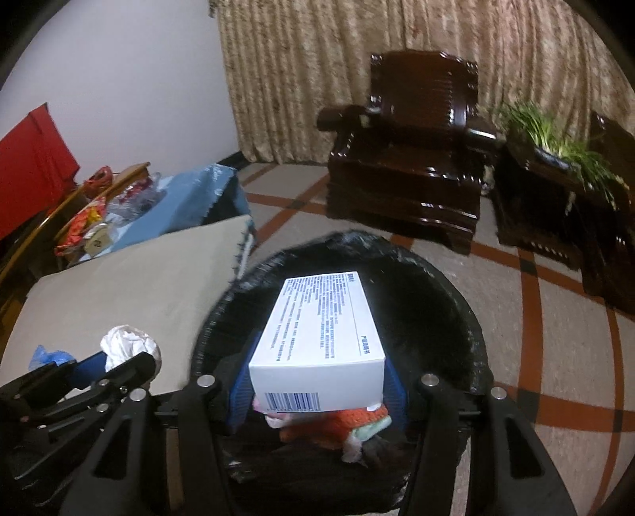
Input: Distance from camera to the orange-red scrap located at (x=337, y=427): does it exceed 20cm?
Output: yes
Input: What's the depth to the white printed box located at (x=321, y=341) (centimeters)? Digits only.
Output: 10.1
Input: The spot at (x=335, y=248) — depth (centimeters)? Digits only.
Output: 34.2
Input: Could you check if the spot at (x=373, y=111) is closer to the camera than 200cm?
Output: yes
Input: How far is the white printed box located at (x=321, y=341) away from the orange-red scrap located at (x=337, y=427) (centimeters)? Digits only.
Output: 25.1
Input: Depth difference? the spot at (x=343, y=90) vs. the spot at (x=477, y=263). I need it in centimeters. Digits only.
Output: 56.6
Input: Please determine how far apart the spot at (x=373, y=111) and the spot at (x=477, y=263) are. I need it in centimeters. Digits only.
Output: 111.0
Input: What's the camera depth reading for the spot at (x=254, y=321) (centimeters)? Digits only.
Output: 34.0
